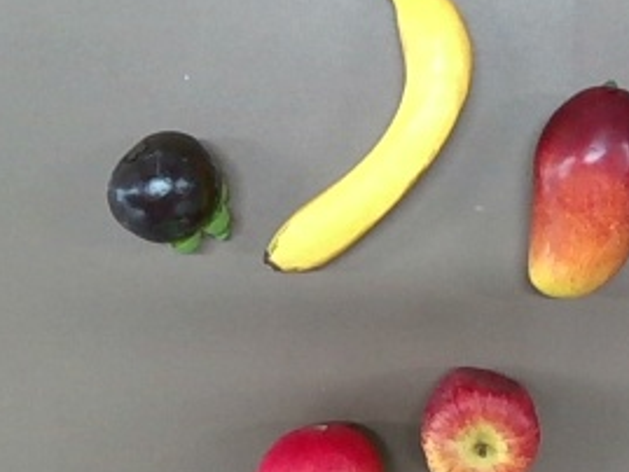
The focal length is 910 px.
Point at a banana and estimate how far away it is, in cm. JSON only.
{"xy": [429, 103], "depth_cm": 50.0}
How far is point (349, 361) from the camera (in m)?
0.556
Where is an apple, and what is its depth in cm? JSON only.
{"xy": [482, 431], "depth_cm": 49.5}
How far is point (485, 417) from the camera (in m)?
0.495
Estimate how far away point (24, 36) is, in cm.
52.7
